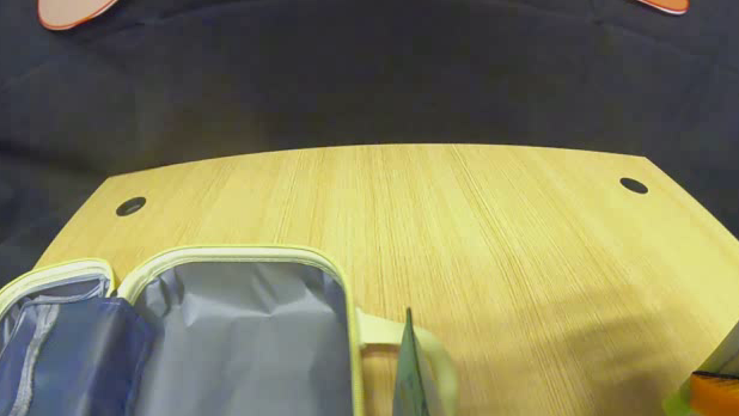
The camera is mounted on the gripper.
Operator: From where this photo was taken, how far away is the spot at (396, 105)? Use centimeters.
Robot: 60.4 centimeters
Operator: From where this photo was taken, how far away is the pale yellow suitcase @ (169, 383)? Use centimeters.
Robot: 26.8 centimeters
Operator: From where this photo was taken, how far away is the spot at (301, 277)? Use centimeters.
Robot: 31.7 centimeters
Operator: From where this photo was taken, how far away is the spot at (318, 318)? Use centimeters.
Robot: 31.9 centimeters
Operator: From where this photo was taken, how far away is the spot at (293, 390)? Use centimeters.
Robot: 26.4 centimeters
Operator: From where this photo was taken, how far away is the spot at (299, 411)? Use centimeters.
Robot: 24.6 centimeters
